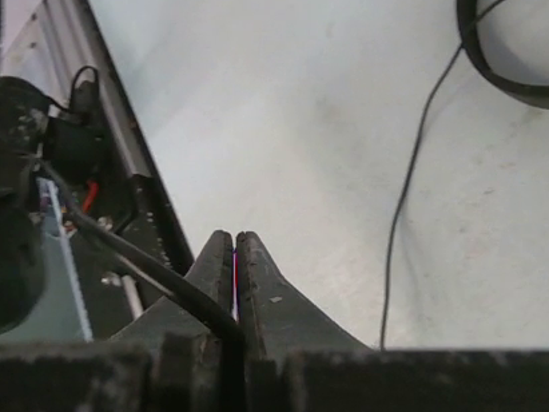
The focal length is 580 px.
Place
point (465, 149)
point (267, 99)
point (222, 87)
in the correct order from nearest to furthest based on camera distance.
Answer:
point (465, 149) < point (267, 99) < point (222, 87)

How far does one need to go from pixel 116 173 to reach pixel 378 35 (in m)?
0.293

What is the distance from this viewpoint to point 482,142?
356 mm

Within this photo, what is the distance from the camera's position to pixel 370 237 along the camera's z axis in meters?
0.392

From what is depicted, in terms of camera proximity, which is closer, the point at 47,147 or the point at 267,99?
the point at 267,99

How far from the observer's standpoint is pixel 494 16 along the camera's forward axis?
36.5 cm

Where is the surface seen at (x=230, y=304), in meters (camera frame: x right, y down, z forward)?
(-0.007, 0.016, 0.096)

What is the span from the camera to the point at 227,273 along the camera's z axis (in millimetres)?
110

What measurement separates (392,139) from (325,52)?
0.098 metres

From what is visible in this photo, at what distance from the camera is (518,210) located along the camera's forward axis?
33.7 cm

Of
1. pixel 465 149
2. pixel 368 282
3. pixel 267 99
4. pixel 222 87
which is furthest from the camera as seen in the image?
pixel 222 87

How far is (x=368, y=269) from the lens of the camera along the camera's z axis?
389mm

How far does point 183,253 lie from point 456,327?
25.1 cm

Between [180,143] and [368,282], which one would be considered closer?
[368,282]

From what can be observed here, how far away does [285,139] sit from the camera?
452 mm

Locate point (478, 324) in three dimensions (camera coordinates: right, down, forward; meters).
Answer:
(0.116, 0.067, 0.340)

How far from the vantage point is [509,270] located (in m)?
0.335

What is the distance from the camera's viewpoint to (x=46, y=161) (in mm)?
535

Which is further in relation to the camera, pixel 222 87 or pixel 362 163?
pixel 222 87

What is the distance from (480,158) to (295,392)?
0.346m

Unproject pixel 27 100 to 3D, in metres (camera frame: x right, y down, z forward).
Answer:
(-0.220, -0.093, 0.492)

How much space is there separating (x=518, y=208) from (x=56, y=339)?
1.504 feet

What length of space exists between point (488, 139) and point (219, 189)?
0.222 meters
